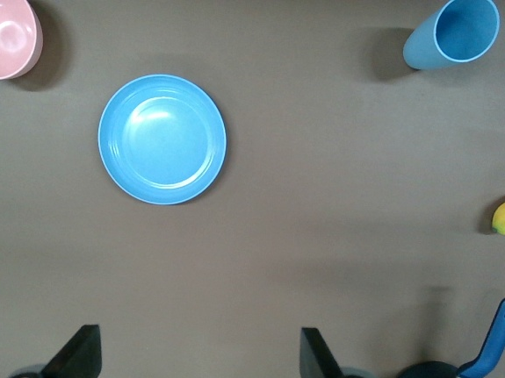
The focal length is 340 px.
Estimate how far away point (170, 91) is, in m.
0.523
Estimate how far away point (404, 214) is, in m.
0.567
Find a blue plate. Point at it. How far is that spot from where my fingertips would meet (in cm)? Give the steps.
Where the fingertips would meet: at (203, 335), depth ~ 16.4 cm
Blue plate: at (162, 131), depth ~ 54.0 cm
Forward = object depth - fingertip depth = 54.0 - 16.4 = 37.6 cm
Right of the fingertips ~ -9.0 cm
Down from the fingertips ~ -18.7 cm
Distance = sqrt(forward**2 + right**2 + down**2) = sqrt(37.6**2 + (-9.0)**2 + (-18.7)**2) = 42.9 cm
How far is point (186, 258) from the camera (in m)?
0.589
